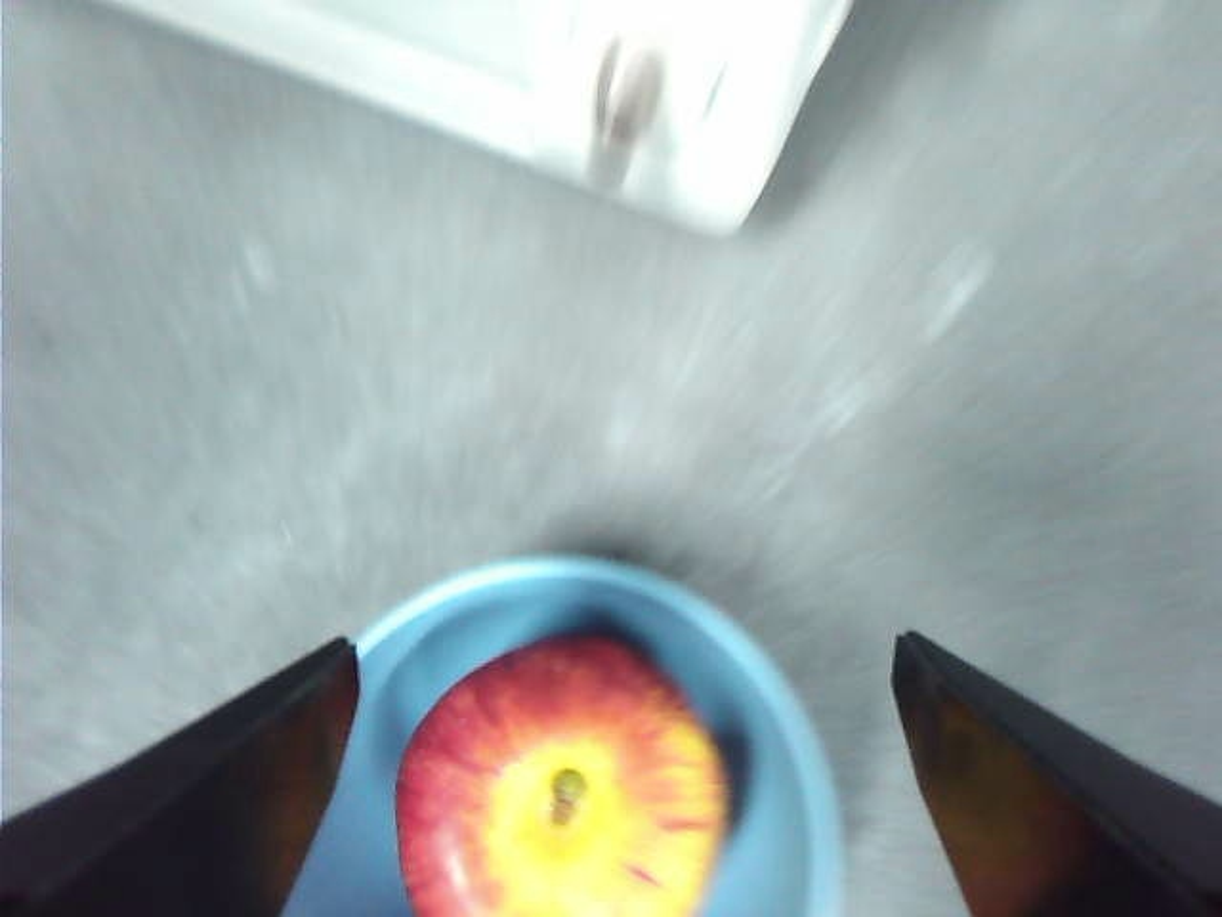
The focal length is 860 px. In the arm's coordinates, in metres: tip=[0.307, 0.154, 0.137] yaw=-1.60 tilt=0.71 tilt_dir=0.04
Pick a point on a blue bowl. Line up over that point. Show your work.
Blue bowl: pixel (778, 870)
Where the gripper would land: (643, 692)
Gap right in the picture ≈ 0.029 m
Gap up in the picture ≈ -0.035 m
Picture right, in the arm's axes = (cos(yaw), sin(yaw)) = (cos(-1.60), sin(-1.60)) = (-0.029, -1.000)
Picture up, in the arm's axes = (-sin(yaw), cos(yaw)) = (1.000, -0.029)
Move = gap right × picture right + gap up × picture up = 0.029 × (-0.029, -1.000) + (-0.035) × (1.000, -0.029) = (-0.036, -0.028) m
Goal = tip + move = (0.307, 0.154) + (-0.036, -0.028) = (0.271, 0.126) m
Distance to move = √((-0.036)² + (-0.028)²) = 0.046 m
Lined up to begin with (within 0.02 m)? 0.046 ≥ 0.02, so no
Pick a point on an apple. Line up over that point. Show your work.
Apple: pixel (562, 791)
Where the gripper would land: (643, 692)
Gap right in the picture ≈ -0.015 m
Gap up in the picture ≈ -0.018 m
Picture right, in the arm's axes = (cos(yaw), sin(yaw)) = (cos(-1.60), sin(-1.60)) = (-0.029, -1.000)
Picture up, in the arm's axes = (-sin(yaw), cos(yaw)) = (1.000, -0.029)
Move = gap right × picture right + gap up × picture up = -0.015 × (-0.029, -1.000) + (-0.018) × (1.000, -0.029) = (-0.018, 0.016) m
Goal = tip + move = (0.307, 0.154) + (-0.018, 0.016) = (0.289, 0.170) m
Distance to move = √((-0.018)² + 0.016²) = 0.024 m
Lined up to begin with (within 0.02 m)? 0.024 ≥ 0.02, so no
